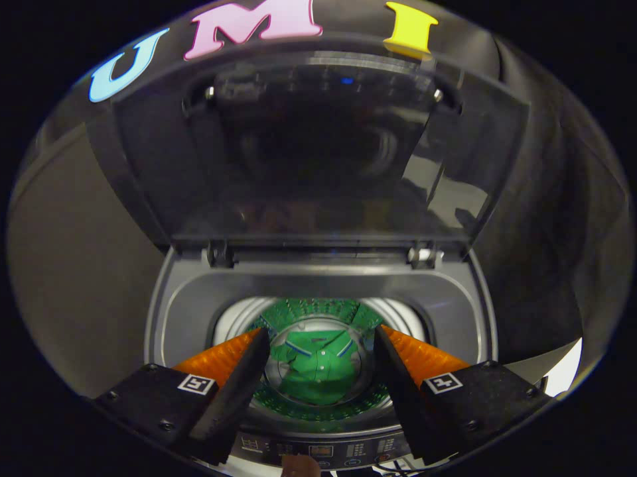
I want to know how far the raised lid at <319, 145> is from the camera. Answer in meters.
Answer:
Approx. 0.155 m.
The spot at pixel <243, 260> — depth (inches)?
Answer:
Approx. 9.3 in.
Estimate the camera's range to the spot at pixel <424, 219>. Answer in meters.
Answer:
Approx. 0.215 m.
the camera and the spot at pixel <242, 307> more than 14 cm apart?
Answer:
Yep.
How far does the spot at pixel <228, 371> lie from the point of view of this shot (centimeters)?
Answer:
Approx. 8.4 cm.
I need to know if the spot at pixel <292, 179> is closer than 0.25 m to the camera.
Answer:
Yep.
